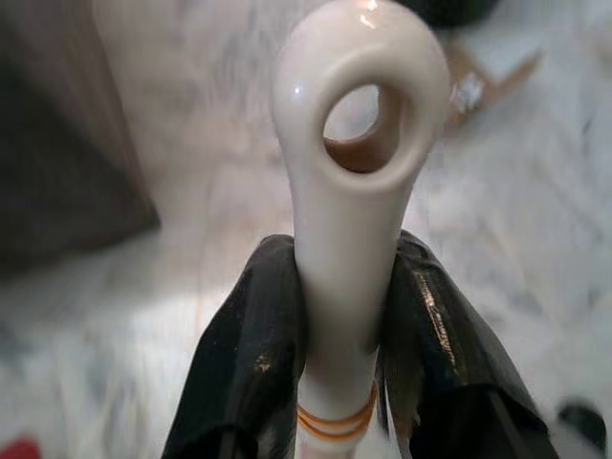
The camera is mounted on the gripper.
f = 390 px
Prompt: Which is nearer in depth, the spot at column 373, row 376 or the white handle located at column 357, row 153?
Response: The white handle located at column 357, row 153

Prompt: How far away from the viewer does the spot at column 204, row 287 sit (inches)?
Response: 28.5 in

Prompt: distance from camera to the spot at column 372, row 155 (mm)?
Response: 67 mm

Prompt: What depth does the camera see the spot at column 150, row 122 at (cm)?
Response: 81.6 cm

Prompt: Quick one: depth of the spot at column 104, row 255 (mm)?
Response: 805 mm

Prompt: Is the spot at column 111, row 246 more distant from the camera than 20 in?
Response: Yep

